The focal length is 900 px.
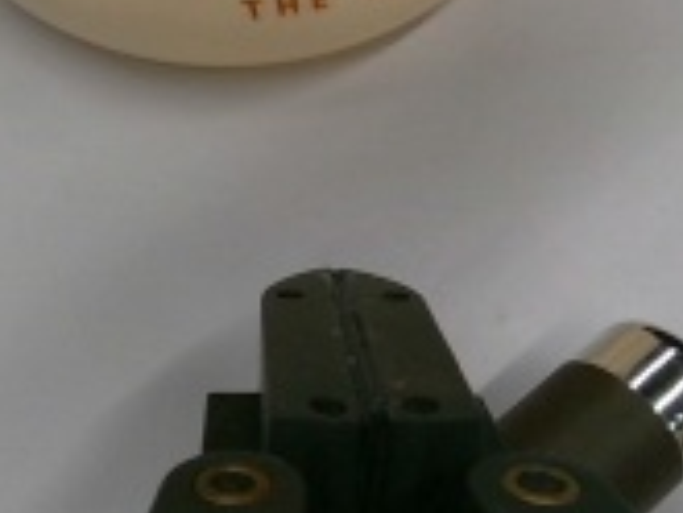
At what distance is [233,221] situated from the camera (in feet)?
0.428

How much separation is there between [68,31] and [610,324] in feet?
0.294

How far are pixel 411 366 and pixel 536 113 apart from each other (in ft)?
0.228

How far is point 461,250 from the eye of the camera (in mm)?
131

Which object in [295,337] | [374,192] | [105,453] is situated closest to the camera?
[295,337]

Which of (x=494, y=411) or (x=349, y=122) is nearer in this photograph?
(x=494, y=411)

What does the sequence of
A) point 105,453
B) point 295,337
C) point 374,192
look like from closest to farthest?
point 295,337 < point 105,453 < point 374,192

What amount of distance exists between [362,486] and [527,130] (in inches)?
3.11

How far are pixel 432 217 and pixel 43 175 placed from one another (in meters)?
0.058

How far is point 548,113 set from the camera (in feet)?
0.471

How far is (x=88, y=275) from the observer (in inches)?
4.91

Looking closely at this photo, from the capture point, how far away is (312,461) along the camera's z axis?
0.077 metres

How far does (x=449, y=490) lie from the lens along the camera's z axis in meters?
0.077

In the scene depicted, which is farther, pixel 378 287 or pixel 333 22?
pixel 333 22

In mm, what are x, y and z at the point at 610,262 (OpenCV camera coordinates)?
(38, 1, 131)

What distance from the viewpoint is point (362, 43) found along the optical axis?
148 mm

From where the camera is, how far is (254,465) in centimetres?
7.1

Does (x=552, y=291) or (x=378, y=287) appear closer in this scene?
(x=378, y=287)

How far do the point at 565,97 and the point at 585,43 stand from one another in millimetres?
12

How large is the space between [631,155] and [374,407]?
0.253 ft

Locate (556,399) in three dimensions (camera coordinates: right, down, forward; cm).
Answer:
(2.3, 1.5, 9.7)

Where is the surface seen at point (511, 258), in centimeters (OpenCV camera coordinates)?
(2.4, 0.1, 13.0)

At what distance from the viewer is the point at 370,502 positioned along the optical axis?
3.09 inches
